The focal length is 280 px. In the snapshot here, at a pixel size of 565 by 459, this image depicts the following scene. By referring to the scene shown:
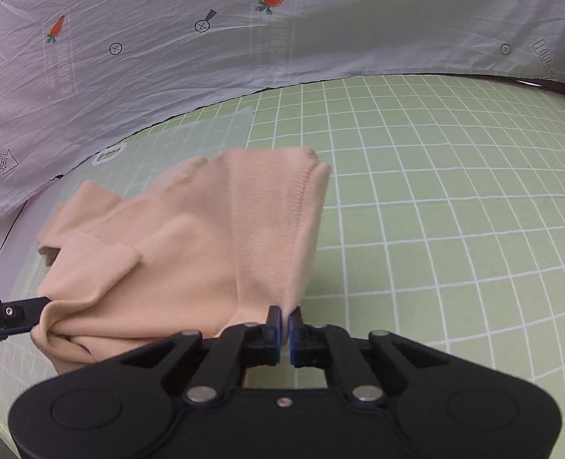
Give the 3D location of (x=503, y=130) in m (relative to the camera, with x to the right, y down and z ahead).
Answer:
(0.344, -0.160, 0.325)

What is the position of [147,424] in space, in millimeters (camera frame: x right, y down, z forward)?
(-27, 38, 41)

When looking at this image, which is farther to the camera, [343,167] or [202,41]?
[202,41]

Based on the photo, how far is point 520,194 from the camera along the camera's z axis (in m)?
0.254

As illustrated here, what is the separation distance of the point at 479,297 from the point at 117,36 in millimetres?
710

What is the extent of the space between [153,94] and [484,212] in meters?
0.618

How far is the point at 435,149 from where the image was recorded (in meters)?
0.322

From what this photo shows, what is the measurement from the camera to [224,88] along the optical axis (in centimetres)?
51.9

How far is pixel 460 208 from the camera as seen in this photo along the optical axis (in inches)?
10.34

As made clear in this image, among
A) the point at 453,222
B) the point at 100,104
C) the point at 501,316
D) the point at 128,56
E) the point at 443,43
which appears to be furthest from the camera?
the point at 100,104

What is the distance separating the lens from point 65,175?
0.534 meters

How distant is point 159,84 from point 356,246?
0.516 meters

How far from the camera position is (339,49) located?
0.450m

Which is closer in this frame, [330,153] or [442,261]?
[442,261]

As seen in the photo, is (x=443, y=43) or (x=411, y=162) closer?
(x=411, y=162)

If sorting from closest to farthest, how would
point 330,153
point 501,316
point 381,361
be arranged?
point 381,361 → point 501,316 → point 330,153

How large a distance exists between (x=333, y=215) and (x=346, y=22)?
1.246 feet

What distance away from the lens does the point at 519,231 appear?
0.229 m

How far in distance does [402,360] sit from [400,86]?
0.503 m

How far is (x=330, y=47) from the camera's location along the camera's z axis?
44.9cm

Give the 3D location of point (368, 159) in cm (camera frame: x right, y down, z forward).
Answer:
(10.5, -8.7, 33.1)

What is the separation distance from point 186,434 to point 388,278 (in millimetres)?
226

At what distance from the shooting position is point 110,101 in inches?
19.59
